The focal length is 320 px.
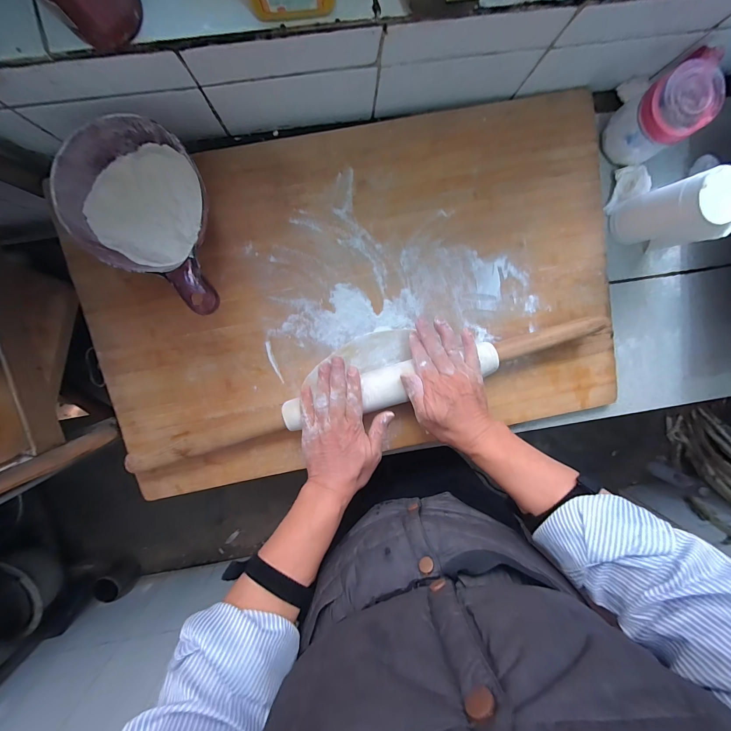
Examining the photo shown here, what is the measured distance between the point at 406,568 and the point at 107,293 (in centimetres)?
51.0

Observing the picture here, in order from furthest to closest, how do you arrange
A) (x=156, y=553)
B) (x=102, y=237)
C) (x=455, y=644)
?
(x=156, y=553) → (x=102, y=237) → (x=455, y=644)

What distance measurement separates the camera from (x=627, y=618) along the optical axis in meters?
0.292

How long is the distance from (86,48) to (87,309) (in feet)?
0.948

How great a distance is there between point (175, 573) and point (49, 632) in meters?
0.364

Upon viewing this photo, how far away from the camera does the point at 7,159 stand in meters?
0.376

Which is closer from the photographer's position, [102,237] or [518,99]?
[102,237]

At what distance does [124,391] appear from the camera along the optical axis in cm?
46.2

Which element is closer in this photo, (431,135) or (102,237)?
(102,237)

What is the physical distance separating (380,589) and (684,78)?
66.6 centimetres

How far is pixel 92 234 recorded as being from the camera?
38.5 centimetres

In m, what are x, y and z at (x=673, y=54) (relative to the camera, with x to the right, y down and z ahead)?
(0.396, -0.399, 0.411)

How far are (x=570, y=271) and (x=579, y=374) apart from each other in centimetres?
16.1

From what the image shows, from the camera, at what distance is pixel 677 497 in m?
1.280

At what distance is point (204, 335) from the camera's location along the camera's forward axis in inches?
18.11

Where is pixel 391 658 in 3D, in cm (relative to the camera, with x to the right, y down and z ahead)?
(1.6, 17.6, 19.2)

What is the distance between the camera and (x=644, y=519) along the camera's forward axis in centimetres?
30.7

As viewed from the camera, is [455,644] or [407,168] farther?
[407,168]

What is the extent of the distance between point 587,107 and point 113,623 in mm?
1891

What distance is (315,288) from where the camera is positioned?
464 millimetres

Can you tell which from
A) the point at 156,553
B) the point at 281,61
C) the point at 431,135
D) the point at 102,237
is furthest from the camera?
the point at 156,553

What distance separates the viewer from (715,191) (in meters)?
0.367

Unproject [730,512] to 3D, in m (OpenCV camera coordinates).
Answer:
(1.317, 0.530, 1.155)
